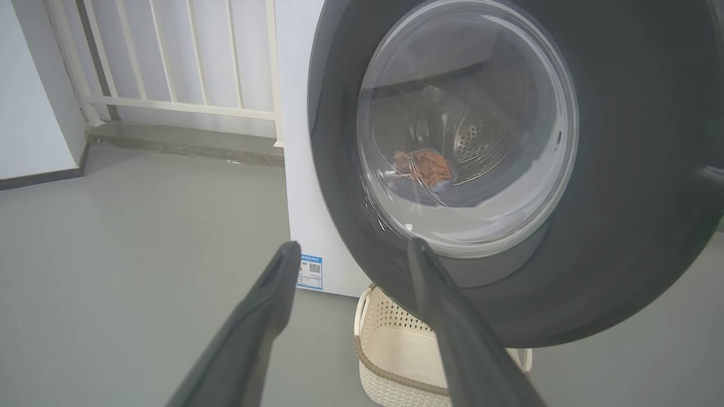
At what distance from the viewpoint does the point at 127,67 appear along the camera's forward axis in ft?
4.179

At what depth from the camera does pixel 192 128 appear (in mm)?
1457

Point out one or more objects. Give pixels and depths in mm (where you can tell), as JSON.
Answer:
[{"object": "white railing", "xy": [194, 108], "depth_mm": 1345}, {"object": "door glass", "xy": [469, 112]}]

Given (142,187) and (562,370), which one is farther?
(142,187)

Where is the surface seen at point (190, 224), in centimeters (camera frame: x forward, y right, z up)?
(93.9, -59.4, -2.6)

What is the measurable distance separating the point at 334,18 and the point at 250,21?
0.992m

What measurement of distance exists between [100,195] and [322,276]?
1.042 meters

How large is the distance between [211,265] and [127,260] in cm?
24.2

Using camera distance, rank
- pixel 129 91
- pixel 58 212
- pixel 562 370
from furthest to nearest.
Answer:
1. pixel 129 91
2. pixel 58 212
3. pixel 562 370

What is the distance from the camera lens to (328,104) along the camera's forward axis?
447mm

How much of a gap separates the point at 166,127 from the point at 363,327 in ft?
5.206

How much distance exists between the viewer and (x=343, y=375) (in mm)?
546

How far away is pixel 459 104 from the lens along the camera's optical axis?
0.501 metres

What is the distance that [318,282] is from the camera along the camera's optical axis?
2.268 ft

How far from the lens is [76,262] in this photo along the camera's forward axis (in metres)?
0.743

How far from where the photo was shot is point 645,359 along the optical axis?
0.622 meters

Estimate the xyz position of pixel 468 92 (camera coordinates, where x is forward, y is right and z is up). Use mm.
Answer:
(480, 185, 219)

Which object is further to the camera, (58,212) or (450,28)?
(58,212)
